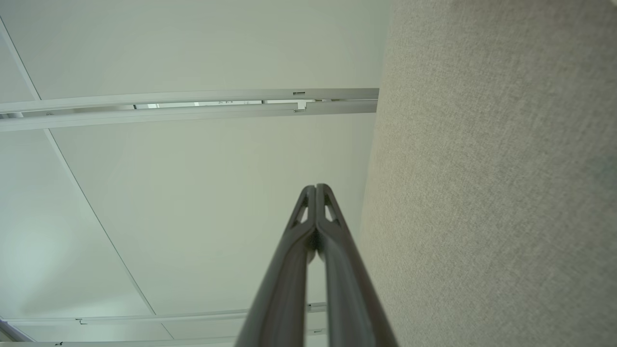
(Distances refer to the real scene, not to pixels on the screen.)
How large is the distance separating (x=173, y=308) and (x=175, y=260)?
1.044ft

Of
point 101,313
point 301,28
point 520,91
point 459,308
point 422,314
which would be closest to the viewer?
point 520,91

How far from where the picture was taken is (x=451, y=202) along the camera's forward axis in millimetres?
185

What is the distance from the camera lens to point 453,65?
0.578 feet

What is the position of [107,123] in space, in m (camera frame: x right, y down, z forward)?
(-0.581, -0.143, 0.670)

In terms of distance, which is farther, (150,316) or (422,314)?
(150,316)

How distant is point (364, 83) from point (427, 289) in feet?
1.818

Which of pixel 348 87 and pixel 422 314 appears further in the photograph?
pixel 348 87

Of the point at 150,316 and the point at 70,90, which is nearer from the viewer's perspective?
the point at 70,90

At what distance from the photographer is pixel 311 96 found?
26.28 inches

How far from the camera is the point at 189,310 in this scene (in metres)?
1.063

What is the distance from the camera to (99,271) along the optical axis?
0.924m

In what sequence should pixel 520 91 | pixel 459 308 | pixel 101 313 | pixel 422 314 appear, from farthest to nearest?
pixel 101 313 → pixel 422 314 → pixel 459 308 → pixel 520 91

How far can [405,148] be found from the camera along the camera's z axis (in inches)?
10.25

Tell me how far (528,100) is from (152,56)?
77.3cm

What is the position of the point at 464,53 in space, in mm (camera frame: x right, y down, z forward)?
(111, -85, 165)

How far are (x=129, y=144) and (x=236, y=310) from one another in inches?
32.28

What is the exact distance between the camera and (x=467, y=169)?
16.7 cm

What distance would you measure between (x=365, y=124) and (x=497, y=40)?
22.06 inches

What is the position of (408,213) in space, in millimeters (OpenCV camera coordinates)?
(108, 44, 258)

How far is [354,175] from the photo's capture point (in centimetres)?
77.1

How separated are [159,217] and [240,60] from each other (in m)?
0.599

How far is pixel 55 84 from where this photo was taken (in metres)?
0.654
